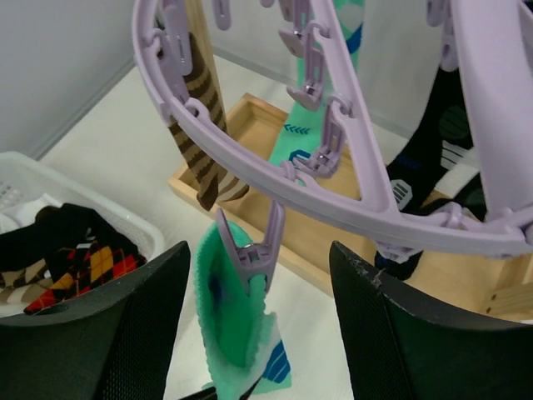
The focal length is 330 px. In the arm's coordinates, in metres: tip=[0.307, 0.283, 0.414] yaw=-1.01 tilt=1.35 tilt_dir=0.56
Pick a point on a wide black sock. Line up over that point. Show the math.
Wide black sock: pixel (425, 158)
Going straight down, the gripper lands at: (267, 333)
Gap right in the image ≈ 0.231 m
Gap up in the image ≈ 0.222 m
Image right, in the arm's axes = (cos(yaw), sin(yaw)) = (cos(-1.01), sin(-1.01)) = (0.532, -0.847)
Image up, in the arm's axes = (-sin(yaw), cos(yaw)) = (0.847, 0.532)
Move = gap right * image right + gap up * image up = 0.231 * (0.532, -0.847) + 0.222 * (0.847, 0.532) = (0.311, -0.078) m
New position = tip + move = (0.307, 0.283) + (0.311, -0.078) = (0.618, 0.205) m
Length of the move = sqrt(0.311^2 + (-0.078)^2) = 0.321 m
Already lined up (within 0.02 m)? 0.321 >= 0.02, so no
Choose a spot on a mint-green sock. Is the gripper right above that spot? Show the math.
Mint-green sock: pixel (298, 137)
Going straight down, the gripper lands at: (267, 333)
Gap right in the image ≈ 0.054 m
Gap up in the image ≈ 0.295 m
Image right, in the arm's axes = (cos(yaw), sin(yaw)) = (cos(-1.01), sin(-1.01)) = (0.532, -0.847)
Image up, in the arm's axes = (-sin(yaw), cos(yaw)) = (0.847, 0.532)
Move = gap right * image right + gap up * image up = 0.054 * (0.532, -0.847) + 0.295 * (0.847, 0.532) = (0.279, 0.111) m
New position = tip + move = (0.307, 0.283) + (0.279, 0.111) = (0.586, 0.394) m
Length of the move = sqrt(0.279^2 + 0.111^2) = 0.300 m
Lined up (within 0.02 m)? 0.300 >= 0.02, so no
